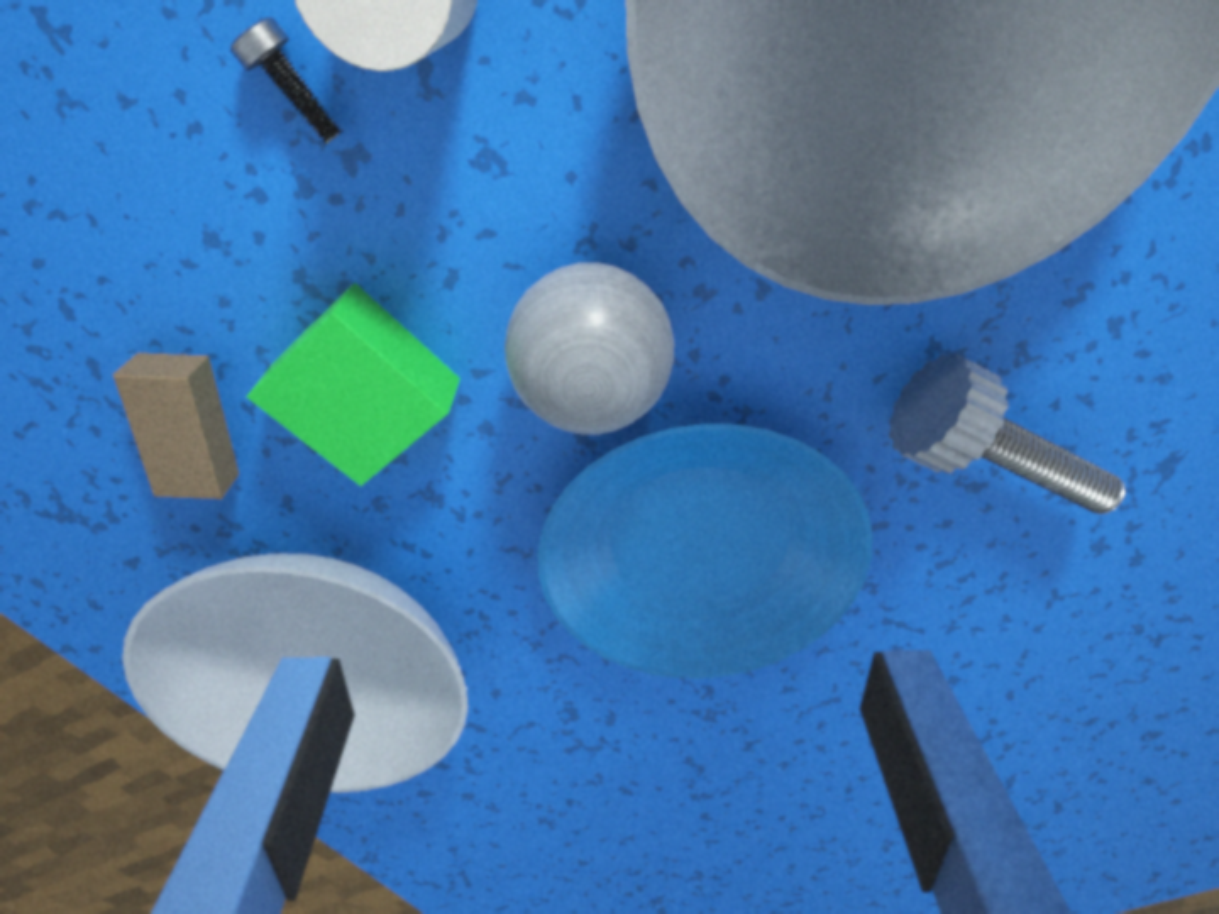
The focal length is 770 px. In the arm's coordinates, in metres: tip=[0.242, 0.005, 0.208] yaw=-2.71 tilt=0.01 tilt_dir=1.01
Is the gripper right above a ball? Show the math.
Ball: pixel (590, 347)
Going straight down, the gripper lands at: (607, 212)
Offset right in the image ≈ -0.007 m
Offset up in the image ≈ -0.029 m
Image right, in the arm's axes = (cos(yaw), sin(yaw)) = (cos(-2.71), sin(-2.71)) = (-0.908, -0.418)
Image up, in the arm's axes = (-sin(yaw), cos(yaw)) = (0.418, -0.908)
Move = offset right · image right + offset up · image up = -0.007 · (-0.908, -0.418) + (-0.029) · (0.418, -0.908) = (-0.006, 0.029) m
Goal = tip + move = (0.242, 0.005) + (-0.006, 0.029) = (0.236, 0.034) m
Distance to move = √((-0.006)² + 0.029²) = 0.030 m
Lined up (within 0.02 m)? 0.030 ≥ 0.02, so no
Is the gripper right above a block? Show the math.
Block: pixel (356, 386)
Going straight down, the gripper lands at: (607, 212)
Offset right in the image ≈ -0.103 m
Offset up in the image ≈ -0.061 m
Image right, in the arm's axes = (cos(yaw), sin(yaw)) = (cos(-2.71), sin(-2.71)) = (-0.908, -0.418)
Image up, in the arm's axes = (-sin(yaw), cos(yaw)) = (0.418, -0.908)
Move = offset right · image right + offset up · image up = -0.103 · (-0.908, -0.418) + (-0.061) · (0.418, -0.908) = (0.068, 0.098) m
Goal = tip + move = (0.242, 0.005) + (0.068, 0.098) = (0.310, 0.103) m
Distance to move = √(0.068² + 0.098²) = 0.119 m
Lined up (within 0.02 m)? 0.119 ≥ 0.02, so no
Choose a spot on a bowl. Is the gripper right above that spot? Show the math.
Bowl: pixel (913, 127)
Going straight down, the gripper lands at: (607, 212)
Offset right in the image ≈ 0.114 m
Offset up in the image ≈ 0.032 m
Image right, in the arm's axes = (cos(yaw), sin(yaw)) = (cos(-2.71), sin(-2.71)) = (-0.908, -0.418)
Image up, in the arm's axes = (-sin(yaw), cos(yaw)) = (0.418, -0.908)
Move = offset right · image right + offset up · image up = 0.114 · (-0.908, -0.418) + 0.032 · (0.418, -0.908) = (-0.090, -0.077) m
Goal = tip + move = (0.242, 0.005) + (-0.090, -0.077) = (0.152, -0.072) m
Distance to move = √((-0.090)² + (-0.077)²) = 0.118 m
Lined up (within 0.02 m)? 0.118 ≥ 0.02, so no
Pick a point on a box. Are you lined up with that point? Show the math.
Box: pixel (178, 423)
Going straight down, the gripper lands at: (607, 212)
Offset right in the image ≈ -0.188 m
Offset up in the image ≈ -0.084 m
Image right, in the arm's axes = (cos(yaw), sin(yaw)) = (cos(-2.71), sin(-2.71)) = (-0.908, -0.418)
Image up, in the arm's axes = (-sin(yaw), cos(yaw)) = (0.418, -0.908)
Move = offset right · image right + offset up · image up = -0.188 · (-0.908, -0.418) + (-0.084) · (0.418, -0.908) = (0.136, 0.155) m
Goal = tip + move = (0.242, 0.005) + (0.136, 0.155) = (0.378, 0.160) m
Distance to move = √(0.136² + 0.155²) = 0.206 m
Lined up (within 0.02 m)? 0.206 ≥ 0.02, so no
